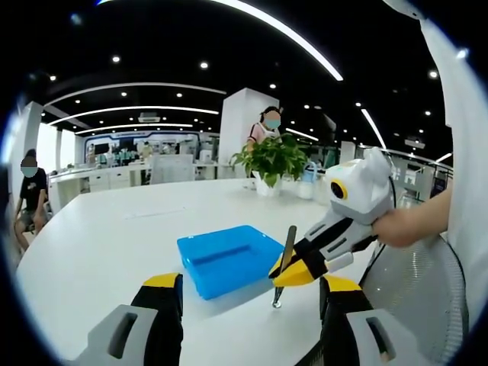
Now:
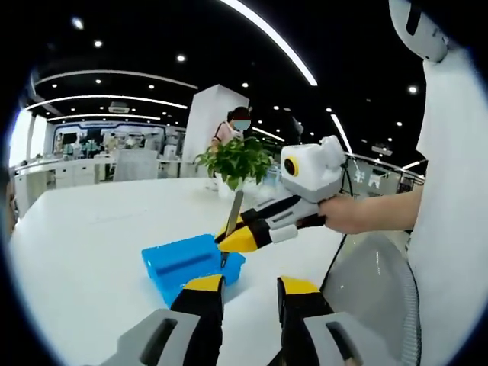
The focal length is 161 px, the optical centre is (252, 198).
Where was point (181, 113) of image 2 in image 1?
[212, 119]
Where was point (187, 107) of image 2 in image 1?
[219, 113]
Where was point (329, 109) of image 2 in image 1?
[358, 103]
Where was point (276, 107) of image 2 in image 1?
[306, 106]
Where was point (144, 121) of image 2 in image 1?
[176, 129]
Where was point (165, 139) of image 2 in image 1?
[200, 144]
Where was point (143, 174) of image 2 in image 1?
[180, 178]
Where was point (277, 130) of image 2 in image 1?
[311, 130]
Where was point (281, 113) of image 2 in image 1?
[312, 111]
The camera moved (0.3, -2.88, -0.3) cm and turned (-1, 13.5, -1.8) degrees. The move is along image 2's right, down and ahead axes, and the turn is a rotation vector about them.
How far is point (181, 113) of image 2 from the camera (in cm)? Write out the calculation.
Same point in image 1: (212, 119)
Lens distortion: too large to triangulate
Estimated depth ≈ 419.7 cm
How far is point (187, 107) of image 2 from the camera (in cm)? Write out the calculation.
Same point in image 1: (219, 113)
Lens distortion: too large to triangulate
Estimated depth ≈ 413.2 cm
